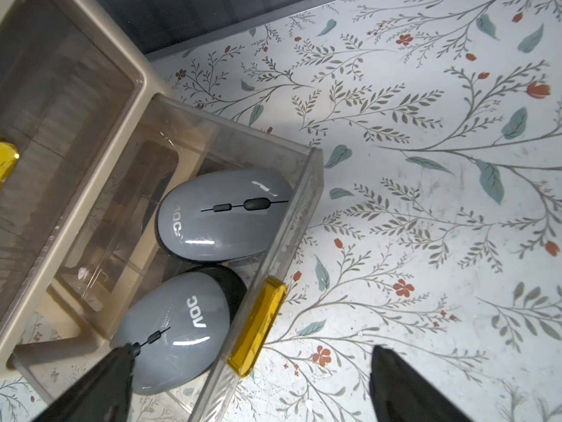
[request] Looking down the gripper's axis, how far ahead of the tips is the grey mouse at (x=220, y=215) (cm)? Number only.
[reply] 11.1
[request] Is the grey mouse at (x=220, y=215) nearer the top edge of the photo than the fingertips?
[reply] yes
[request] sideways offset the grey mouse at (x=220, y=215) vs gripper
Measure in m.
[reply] left 0.027
